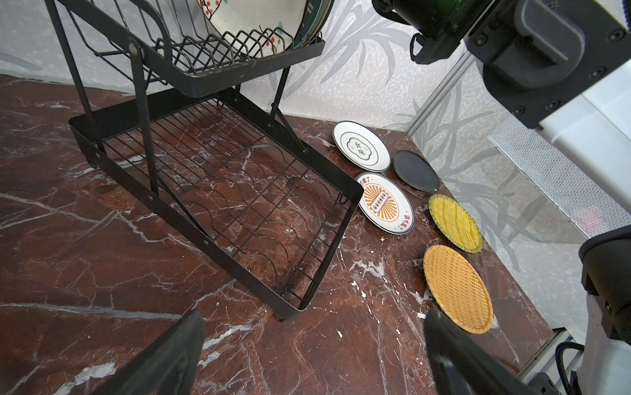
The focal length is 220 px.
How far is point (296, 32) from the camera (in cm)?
28.6
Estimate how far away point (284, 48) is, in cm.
29.2
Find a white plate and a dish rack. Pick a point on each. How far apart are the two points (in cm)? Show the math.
White plate: pixel (384, 203), depth: about 57.7 cm
Dish rack: pixel (213, 161), depth: about 44.6 cm
Gap in the image plane: about 39.6 cm
Depth gap = 57.7 - 44.6 = 13.1 cm
Straight-line distance = sqrt(gap in the image plane^2 + depth gap^2) = sqrt(39.6^2 + 13.1^2) = 41.7 cm
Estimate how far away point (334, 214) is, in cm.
49.3
